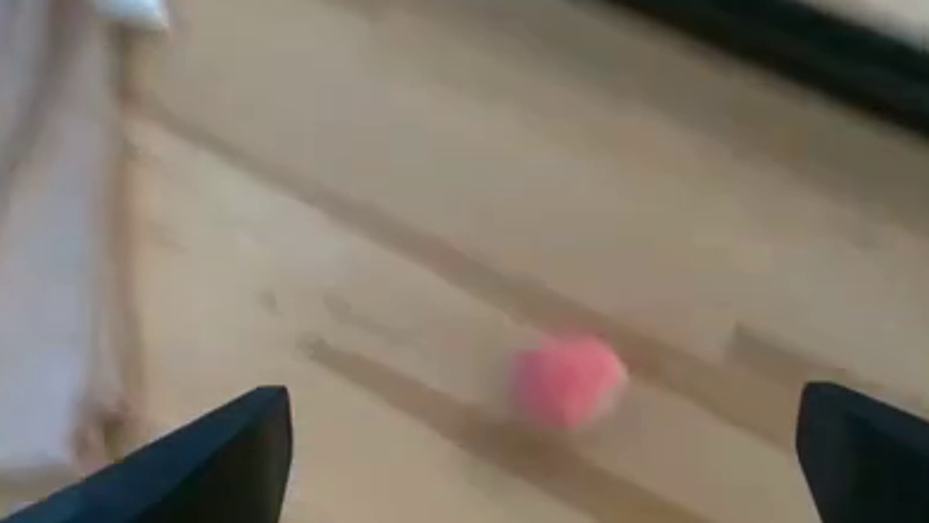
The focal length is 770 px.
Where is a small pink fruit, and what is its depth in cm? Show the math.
Location: (566, 379)
Edges: (509, 382), (626, 382)
Size in the image = 626 − 509 = 117 px
Physical size ≈ 3.4 cm
Depth = focal length × physical size ÷ size in the image = 770 × 3.4 ÷ 117 = 22.4 cm
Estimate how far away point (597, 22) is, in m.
0.235
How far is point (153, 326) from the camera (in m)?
0.252
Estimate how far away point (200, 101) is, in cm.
25.5
